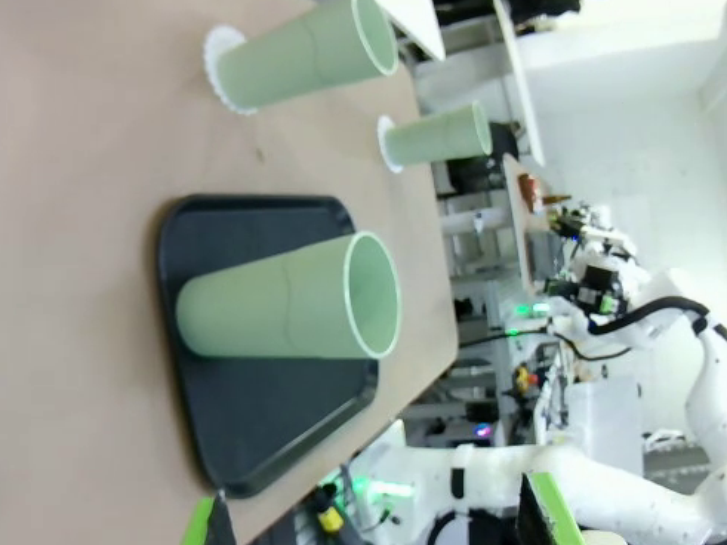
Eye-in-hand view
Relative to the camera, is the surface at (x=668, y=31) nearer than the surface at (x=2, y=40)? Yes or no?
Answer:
no
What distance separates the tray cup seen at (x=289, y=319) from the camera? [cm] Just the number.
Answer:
34.8
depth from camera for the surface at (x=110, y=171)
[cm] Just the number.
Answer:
36.3
